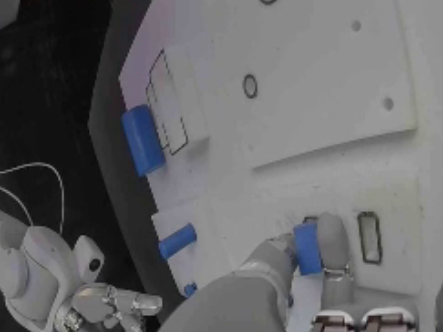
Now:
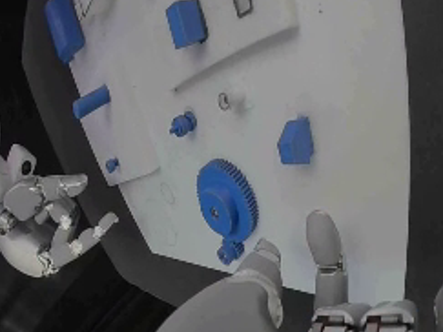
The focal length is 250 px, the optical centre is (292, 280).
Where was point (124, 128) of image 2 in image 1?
[209, 270]
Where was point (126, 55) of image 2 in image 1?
[217, 206]
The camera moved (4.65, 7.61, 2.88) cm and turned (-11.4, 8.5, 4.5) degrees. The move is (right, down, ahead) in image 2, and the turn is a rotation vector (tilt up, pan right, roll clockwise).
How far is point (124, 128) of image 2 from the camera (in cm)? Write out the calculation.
Same point in image 1: (209, 270)
Lens distortion: too large to triangulate
Depth ≈ 20.4 cm
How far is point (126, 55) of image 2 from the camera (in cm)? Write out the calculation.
Same point in image 1: (217, 206)
Lens distortion: too large to triangulate
Depth ≈ 16.1 cm
